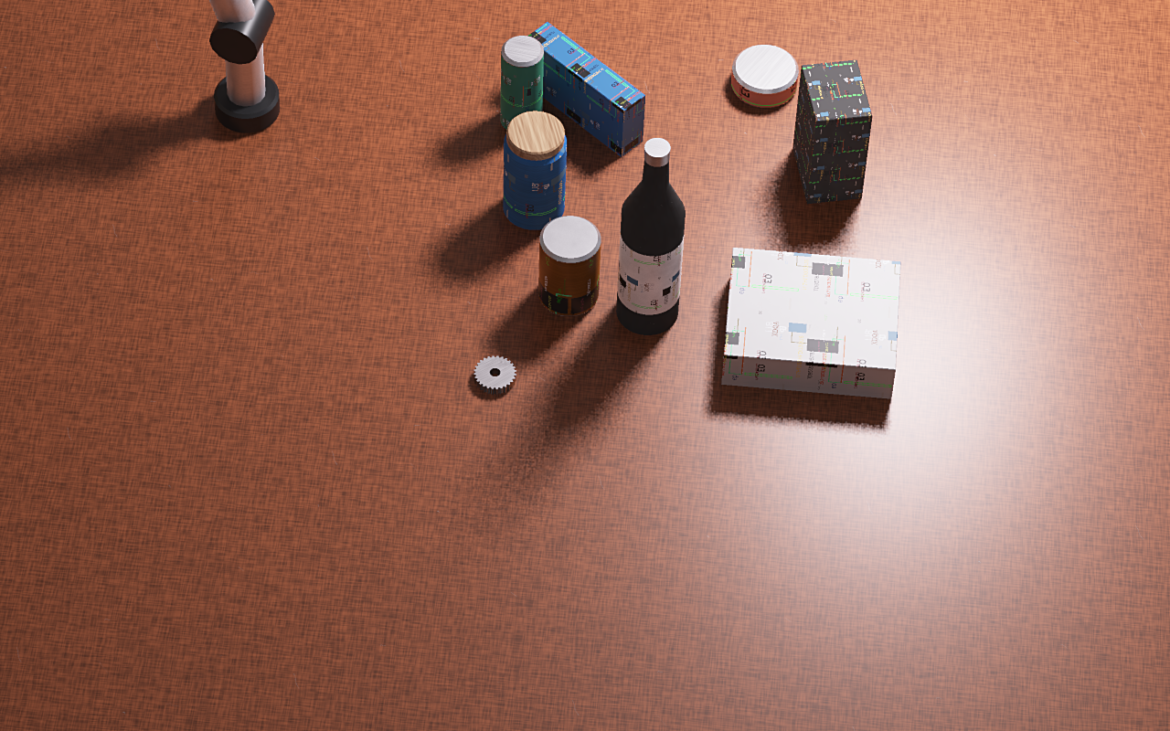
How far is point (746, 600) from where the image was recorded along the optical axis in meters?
4.35

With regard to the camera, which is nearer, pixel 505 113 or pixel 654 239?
pixel 654 239

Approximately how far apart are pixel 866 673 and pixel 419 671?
1.664 ft

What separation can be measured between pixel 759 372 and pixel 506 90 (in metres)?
0.51

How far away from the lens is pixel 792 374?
14.824 feet

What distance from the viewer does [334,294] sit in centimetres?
461.7

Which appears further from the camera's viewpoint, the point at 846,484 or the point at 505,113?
the point at 505,113

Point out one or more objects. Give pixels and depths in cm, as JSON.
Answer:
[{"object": "can", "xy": [569, 265], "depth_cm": 452.5}, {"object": "gear", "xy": [494, 368], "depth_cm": 453.9}]

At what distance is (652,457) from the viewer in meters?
4.48

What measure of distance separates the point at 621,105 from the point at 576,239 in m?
0.25

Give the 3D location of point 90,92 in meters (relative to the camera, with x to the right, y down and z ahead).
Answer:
(-0.630, -0.347, 4.812)

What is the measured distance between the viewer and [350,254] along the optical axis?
465.8cm

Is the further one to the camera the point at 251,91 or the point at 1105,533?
the point at 251,91

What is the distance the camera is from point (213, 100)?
4.81 m

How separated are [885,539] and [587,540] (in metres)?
0.35

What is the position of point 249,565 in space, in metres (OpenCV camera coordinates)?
(-0.388, 0.231, 4.365)

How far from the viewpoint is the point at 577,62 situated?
15.572 feet

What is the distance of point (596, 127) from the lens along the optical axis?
477.0cm
